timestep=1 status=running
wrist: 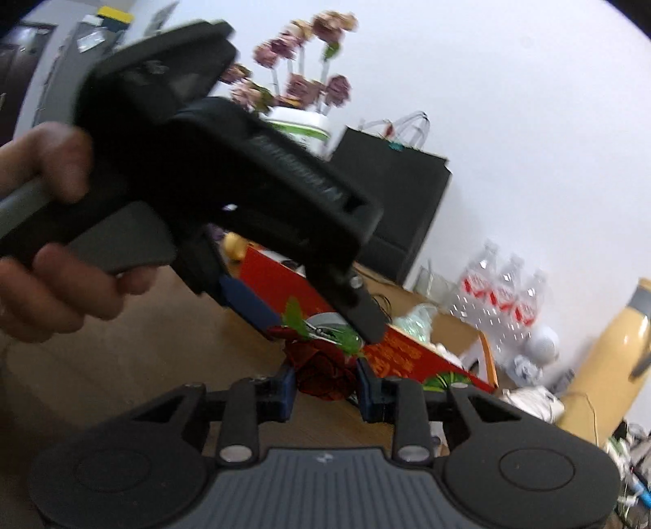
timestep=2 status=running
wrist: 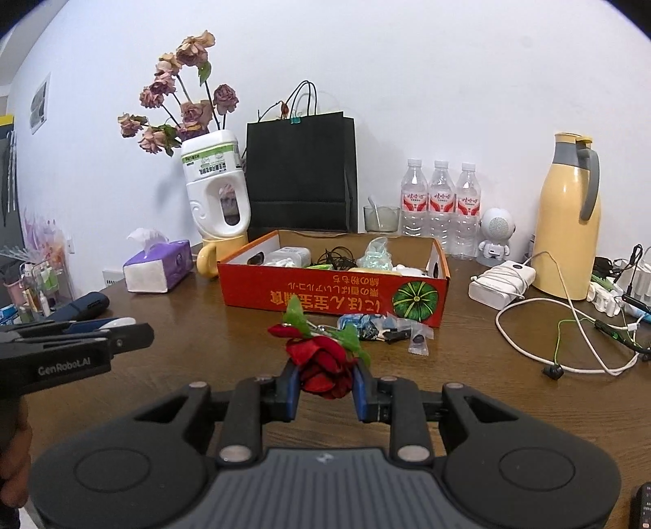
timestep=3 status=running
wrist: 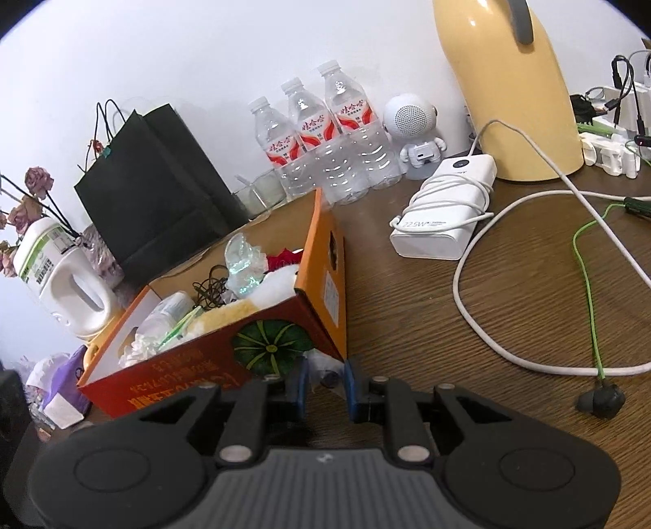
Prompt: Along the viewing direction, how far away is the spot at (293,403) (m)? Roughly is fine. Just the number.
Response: 0.09

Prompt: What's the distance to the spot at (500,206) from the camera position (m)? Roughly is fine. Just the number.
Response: 0.27

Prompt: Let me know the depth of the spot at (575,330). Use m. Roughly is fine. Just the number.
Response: 0.14

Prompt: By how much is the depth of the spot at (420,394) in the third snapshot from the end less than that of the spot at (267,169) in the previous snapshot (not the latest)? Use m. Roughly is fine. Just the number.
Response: 0.59

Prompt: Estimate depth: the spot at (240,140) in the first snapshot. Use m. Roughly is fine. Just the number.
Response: 0.09

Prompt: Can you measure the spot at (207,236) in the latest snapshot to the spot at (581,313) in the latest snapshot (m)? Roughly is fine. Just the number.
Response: 0.50

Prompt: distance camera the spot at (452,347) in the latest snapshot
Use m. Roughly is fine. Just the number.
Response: 0.18

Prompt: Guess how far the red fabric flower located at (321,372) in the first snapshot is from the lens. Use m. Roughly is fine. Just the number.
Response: 0.13

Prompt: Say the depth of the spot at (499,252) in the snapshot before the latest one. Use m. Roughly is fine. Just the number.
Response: 0.62

